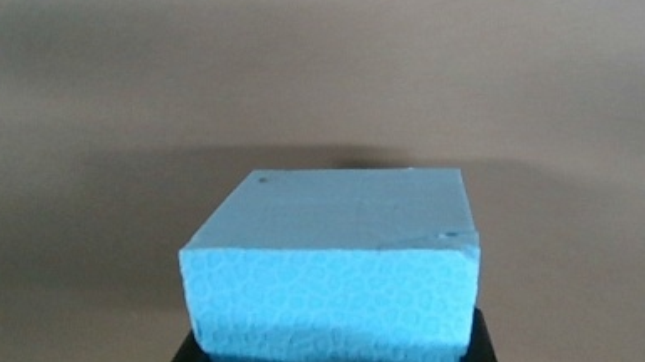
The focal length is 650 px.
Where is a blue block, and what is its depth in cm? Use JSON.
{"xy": [330, 279], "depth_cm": 13.0}
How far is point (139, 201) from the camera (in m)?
0.23
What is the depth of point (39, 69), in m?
0.22
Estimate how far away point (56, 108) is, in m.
0.22
